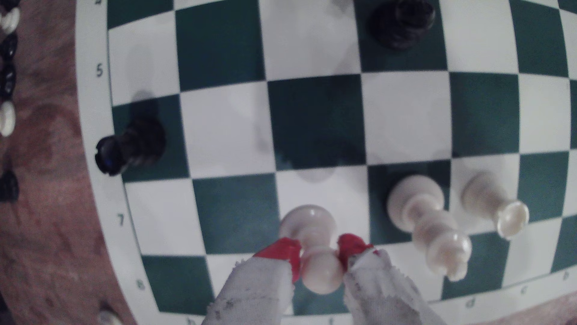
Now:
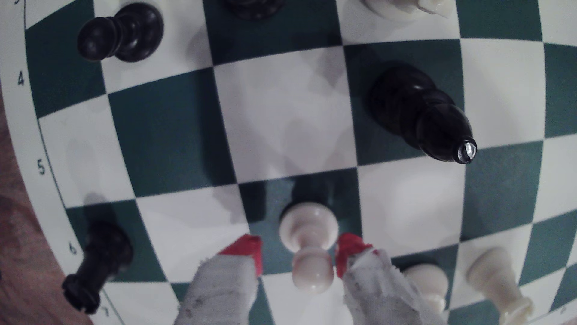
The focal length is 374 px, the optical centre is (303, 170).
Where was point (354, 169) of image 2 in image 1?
[356, 74]
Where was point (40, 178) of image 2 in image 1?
[96, 80]
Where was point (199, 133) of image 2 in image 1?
[242, 40]
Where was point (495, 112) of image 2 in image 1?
[467, 44]
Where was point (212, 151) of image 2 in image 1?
[249, 54]
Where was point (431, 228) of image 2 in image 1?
[422, 137]
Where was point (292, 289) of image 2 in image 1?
[300, 187]
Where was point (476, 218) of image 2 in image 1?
[462, 134]
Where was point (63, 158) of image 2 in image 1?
[124, 61]
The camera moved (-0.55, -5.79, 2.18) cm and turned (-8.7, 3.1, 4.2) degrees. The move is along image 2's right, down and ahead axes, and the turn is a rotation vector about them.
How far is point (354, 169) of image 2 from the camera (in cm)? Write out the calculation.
In image 1: (356, 74)
Lens distortion: small
With the camera's turn undone = (356, 74) rotated by (8.7, -3.1, -4.2) degrees = (328, 8)
Disparity in y = 8 - 169 = -161 px
Pixels from centre = 8 - 170 = -162 px
Depth = (focal length * move down - pixels from centre * move ahead) / disparity = (374 * (-5.79) - (-162) * 2.18) / (-161) = (-2165.46 - (-353.16)) / (-161) = -1812.3 / (-161) = 11.3 cm
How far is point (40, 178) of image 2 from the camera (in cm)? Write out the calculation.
In image 1: (96, 80)
Lens distortion: too large to triangulate
Depth: about 10.7 cm
